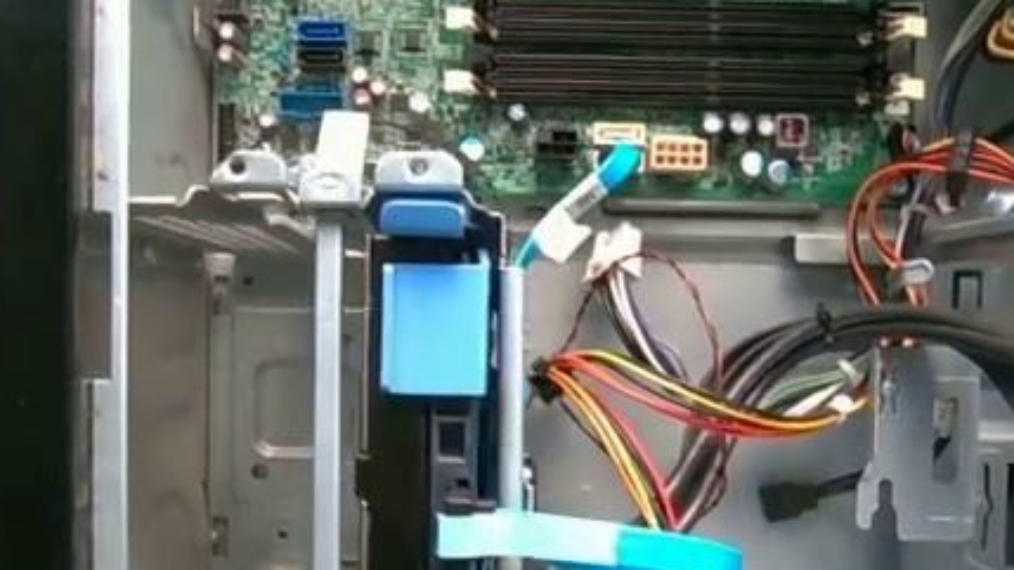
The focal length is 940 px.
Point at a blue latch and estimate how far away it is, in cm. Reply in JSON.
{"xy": [587, 547], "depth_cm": 17.8}
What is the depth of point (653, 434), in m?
0.34
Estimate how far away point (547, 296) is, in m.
0.34
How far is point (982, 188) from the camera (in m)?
0.29
